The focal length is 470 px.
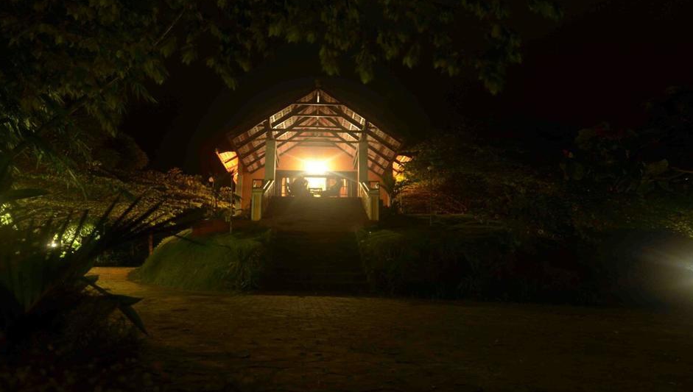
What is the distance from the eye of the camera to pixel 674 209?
973cm

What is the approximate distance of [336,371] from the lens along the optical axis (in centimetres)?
380

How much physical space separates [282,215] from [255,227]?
3069mm

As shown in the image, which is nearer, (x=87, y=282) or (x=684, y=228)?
(x=87, y=282)

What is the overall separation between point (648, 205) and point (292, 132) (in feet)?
62.0

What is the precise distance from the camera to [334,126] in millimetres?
25132

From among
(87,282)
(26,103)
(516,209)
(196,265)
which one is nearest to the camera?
(87,282)

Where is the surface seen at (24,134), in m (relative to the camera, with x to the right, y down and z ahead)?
(-4.36, -0.83, 6.26)

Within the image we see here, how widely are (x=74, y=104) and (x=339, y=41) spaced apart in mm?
3306

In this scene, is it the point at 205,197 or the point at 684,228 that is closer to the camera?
the point at 684,228

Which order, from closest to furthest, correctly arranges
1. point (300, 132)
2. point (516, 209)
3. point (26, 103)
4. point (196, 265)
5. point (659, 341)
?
point (26, 103) → point (659, 341) → point (516, 209) → point (196, 265) → point (300, 132)

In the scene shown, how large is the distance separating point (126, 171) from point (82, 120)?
165 inches

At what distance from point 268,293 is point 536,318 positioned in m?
5.57

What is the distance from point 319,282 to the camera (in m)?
11.6

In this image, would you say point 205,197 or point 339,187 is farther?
point 339,187

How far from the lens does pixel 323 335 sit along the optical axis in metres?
5.43

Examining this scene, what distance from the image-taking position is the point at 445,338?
542cm

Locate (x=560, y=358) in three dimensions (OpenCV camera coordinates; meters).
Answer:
(2.04, 1.56, 4.54)

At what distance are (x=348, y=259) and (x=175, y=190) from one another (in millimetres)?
9854

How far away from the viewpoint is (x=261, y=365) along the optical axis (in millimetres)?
3860

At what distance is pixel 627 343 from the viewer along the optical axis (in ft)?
18.4

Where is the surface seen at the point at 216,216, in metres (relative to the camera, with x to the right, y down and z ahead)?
(-5.64, 0.89, 20.17)

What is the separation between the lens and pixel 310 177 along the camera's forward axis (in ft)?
96.1
